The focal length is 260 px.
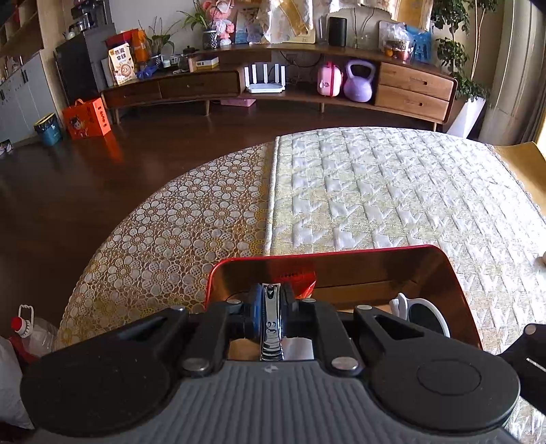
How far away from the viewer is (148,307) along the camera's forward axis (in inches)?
8.52

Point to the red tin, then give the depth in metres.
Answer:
[450,275], 0.156 metres

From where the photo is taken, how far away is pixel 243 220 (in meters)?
0.288

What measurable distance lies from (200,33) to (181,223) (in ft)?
5.754

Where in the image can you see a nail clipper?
(271, 321)

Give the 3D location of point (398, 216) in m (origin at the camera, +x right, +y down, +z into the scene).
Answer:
(0.153, -0.014, 0.280)

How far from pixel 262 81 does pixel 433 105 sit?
111.8 cm

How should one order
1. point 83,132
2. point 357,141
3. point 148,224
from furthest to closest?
point 83,132, point 357,141, point 148,224

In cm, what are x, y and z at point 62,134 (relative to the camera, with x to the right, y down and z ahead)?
(-197.1, -88.9, 169.9)

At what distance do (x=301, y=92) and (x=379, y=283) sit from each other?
1541mm

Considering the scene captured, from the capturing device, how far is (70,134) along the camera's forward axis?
5.552 feet

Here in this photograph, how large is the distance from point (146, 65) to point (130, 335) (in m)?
2.108

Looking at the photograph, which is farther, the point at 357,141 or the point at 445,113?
the point at 445,113

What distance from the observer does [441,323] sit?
11.8 cm

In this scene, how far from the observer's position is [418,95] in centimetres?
119.7

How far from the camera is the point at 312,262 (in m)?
0.177

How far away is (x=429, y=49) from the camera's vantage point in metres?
1.167

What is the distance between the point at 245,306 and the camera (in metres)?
0.100

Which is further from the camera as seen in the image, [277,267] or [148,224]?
[148,224]
